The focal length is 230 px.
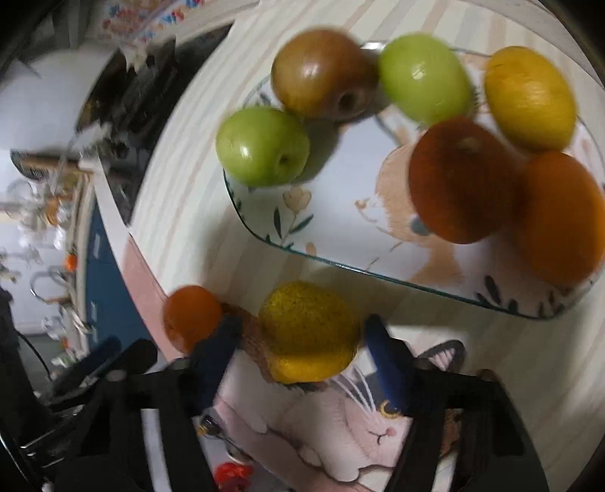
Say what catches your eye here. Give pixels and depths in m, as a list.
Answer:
- plate [333,227]: 0.133 m
- yellow fruit [308,330]: 0.099 m

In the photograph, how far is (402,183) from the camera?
11.8 centimetres

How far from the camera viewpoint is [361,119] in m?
0.129

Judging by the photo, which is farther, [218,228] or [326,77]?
[218,228]

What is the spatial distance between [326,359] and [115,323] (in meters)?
1.511

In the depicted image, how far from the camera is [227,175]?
0.155 metres

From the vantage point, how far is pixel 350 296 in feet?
0.455

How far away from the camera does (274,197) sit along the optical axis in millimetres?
152

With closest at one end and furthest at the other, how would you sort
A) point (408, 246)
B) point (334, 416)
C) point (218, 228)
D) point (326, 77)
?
point (326, 77), point (408, 246), point (334, 416), point (218, 228)

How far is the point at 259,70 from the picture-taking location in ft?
0.610

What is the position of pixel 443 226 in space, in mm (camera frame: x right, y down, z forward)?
(54, -12, 77)

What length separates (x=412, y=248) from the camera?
0.112 metres

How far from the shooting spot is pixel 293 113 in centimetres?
11.2

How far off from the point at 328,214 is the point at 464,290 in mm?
87

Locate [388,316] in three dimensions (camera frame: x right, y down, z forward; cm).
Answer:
(5.1, 3.5, 12.7)

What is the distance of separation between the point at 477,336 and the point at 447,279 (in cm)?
4.7

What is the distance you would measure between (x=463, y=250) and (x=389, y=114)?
93mm

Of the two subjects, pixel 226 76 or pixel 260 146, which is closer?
pixel 260 146
